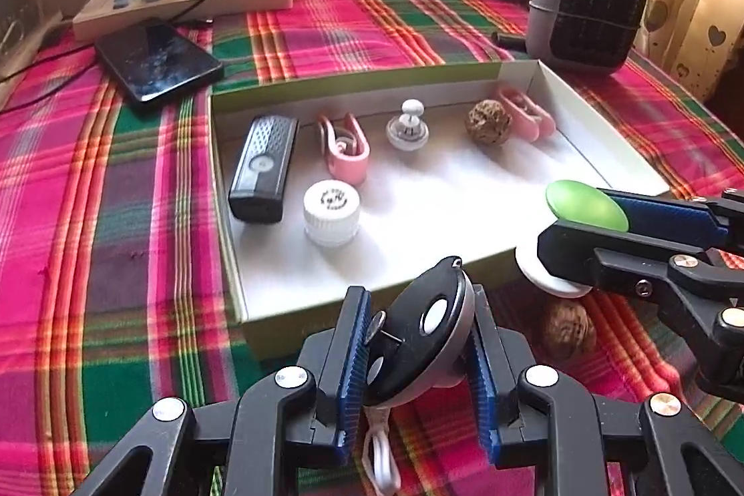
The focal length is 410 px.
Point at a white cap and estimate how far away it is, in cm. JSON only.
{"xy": [331, 211], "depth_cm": 18.6}
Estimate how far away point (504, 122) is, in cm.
25.4
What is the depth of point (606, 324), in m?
0.19
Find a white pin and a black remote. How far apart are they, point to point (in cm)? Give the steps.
White pin: pixel (408, 130), depth ~ 24.3 cm
Black remote: pixel (264, 166), depth ~ 19.5 cm
Gap across the image ~ 7.5 cm
Depth gap = 24.3 - 19.5 = 4.8 cm
Straight-line distance = sqrt(gap across the image**2 + depth gap**2) = sqrt(7.5**2 + 4.8**2) = 8.9 cm
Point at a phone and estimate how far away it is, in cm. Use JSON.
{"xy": [157, 67], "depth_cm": 27.1}
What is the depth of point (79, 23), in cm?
30.1
